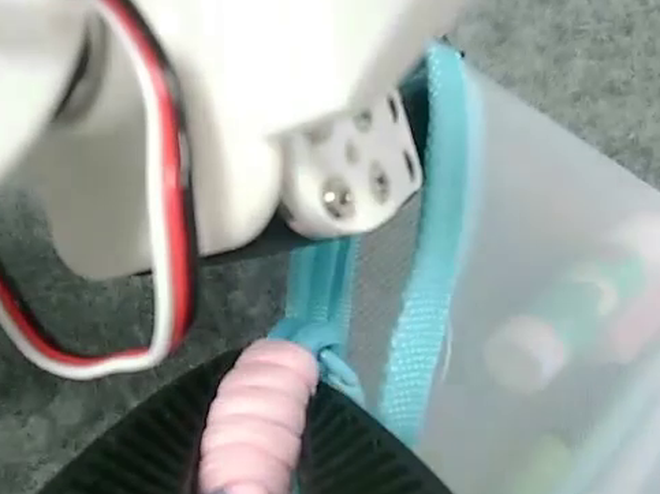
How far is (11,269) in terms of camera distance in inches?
8.03

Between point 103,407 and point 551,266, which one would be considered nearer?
point 103,407

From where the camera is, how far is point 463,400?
0.733ft

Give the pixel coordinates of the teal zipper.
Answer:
(324,291)

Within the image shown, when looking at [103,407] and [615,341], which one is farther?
[615,341]

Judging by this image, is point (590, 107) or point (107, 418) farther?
point (590, 107)

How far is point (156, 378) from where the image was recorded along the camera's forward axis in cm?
21.0

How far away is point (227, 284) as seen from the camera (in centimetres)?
21.9

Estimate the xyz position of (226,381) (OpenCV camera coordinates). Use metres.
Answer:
(-0.020, 0.026, 0.117)

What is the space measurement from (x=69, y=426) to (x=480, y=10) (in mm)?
222

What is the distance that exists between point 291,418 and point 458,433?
130 mm

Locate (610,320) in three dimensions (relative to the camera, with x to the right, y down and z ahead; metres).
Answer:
(0.108, 0.028, 0.242)

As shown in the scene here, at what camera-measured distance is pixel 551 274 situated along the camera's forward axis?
0.24 m

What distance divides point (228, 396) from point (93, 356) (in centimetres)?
11.3

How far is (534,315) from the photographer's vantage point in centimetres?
23.5

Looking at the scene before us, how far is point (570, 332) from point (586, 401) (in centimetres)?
2.7

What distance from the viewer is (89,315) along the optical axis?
208 mm

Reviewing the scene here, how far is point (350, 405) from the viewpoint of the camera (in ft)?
0.38
